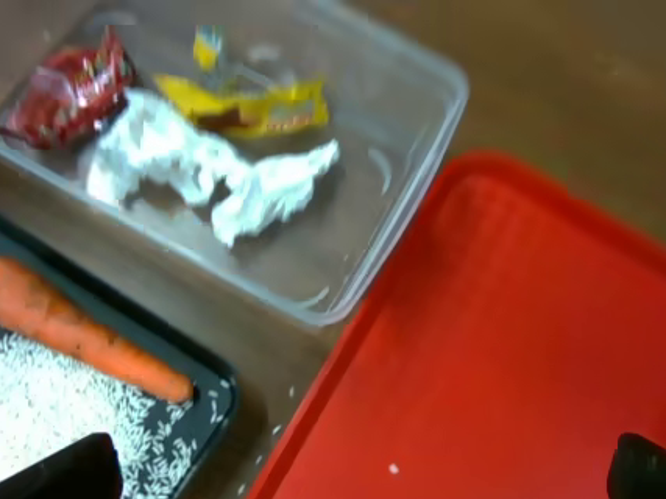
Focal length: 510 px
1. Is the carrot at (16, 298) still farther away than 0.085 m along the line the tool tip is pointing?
yep
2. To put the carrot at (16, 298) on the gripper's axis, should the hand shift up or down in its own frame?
It's down.
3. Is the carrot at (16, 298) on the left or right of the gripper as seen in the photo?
I'm going with left.
